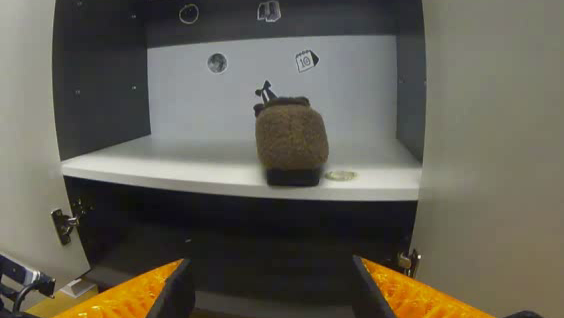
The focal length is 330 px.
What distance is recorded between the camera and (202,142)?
553mm

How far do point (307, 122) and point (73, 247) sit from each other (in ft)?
1.30

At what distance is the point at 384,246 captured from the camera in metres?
0.51

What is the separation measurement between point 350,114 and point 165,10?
17.44 inches

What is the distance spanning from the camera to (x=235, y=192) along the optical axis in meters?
0.33

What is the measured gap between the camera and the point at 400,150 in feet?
1.48

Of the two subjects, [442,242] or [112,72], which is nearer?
[442,242]

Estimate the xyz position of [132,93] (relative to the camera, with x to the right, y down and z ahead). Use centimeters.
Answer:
(-29.1, -14.0, 56.2)

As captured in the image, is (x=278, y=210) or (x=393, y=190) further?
(x=278, y=210)

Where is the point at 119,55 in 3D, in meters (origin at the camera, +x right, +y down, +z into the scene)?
(-0.299, -0.210, 0.504)

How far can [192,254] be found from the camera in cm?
49.7

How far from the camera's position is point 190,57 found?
58.1 cm

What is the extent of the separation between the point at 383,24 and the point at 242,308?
21.82 inches

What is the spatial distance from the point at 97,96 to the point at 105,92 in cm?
2.4

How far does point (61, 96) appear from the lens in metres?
0.37

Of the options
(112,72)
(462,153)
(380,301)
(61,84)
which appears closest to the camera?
(380,301)

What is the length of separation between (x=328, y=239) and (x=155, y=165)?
0.33 metres

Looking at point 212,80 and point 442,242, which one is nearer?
point 442,242

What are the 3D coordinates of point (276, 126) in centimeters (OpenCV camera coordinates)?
(-0.5, -3.5, 30.7)

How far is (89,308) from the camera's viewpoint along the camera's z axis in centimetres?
9.1

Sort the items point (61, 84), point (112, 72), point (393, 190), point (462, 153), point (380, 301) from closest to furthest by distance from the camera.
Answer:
point (380, 301)
point (462, 153)
point (393, 190)
point (61, 84)
point (112, 72)

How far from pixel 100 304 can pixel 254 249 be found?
17.29 inches

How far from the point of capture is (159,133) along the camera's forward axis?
0.64 m
